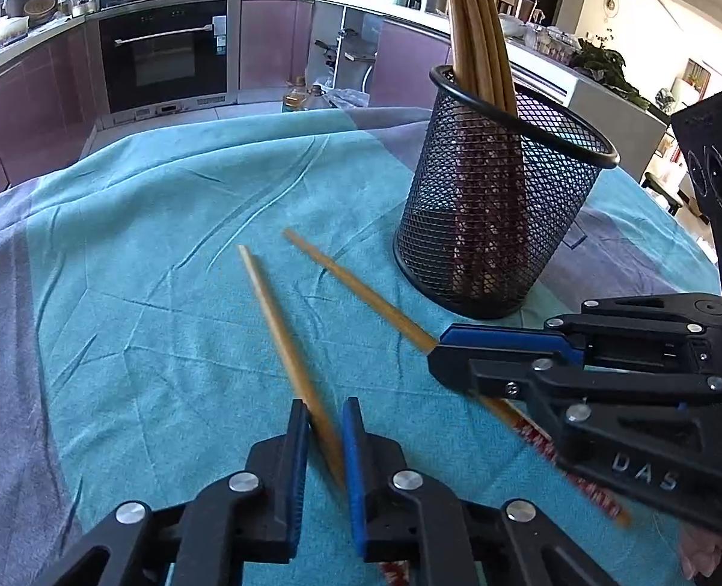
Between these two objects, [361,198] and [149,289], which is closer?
[149,289]

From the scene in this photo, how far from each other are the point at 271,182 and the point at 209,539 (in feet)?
0.658

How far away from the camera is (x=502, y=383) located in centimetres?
11.8

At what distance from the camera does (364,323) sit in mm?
161

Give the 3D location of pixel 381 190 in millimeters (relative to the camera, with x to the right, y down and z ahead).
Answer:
(14, -66, 232)

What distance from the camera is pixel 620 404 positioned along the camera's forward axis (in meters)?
0.084

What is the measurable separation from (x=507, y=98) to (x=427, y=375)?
0.135 meters

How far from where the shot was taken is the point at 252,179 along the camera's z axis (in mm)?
213

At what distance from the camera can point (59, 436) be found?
0.096m

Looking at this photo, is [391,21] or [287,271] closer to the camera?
[287,271]

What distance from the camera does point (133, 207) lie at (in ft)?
0.586

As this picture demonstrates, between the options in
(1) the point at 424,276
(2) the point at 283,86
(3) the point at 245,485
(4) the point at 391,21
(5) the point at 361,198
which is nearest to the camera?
(3) the point at 245,485

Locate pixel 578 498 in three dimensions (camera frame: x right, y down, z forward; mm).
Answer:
(95, 84, 119)

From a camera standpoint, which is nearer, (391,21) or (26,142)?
(26,142)

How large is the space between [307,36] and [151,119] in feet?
3.460

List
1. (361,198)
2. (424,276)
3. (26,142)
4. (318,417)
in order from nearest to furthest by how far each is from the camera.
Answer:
(318,417)
(424,276)
(361,198)
(26,142)

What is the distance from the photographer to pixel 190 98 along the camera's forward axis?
1.873 m

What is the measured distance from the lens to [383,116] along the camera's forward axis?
0.309 meters

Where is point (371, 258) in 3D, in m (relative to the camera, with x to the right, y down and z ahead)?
(0.006, -0.018, 0.189)

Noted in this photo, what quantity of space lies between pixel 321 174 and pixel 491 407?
17.2 centimetres

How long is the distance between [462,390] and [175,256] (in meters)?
0.147

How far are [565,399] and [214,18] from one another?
2329mm

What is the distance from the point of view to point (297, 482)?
0.254 feet
